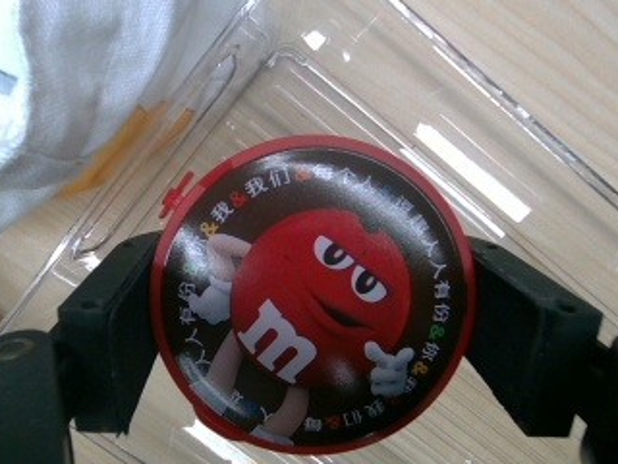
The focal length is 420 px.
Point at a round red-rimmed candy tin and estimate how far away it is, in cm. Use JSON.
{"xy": [311, 294], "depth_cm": 7.4}
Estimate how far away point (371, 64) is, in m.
0.196
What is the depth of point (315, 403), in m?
0.076
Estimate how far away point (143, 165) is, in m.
0.193
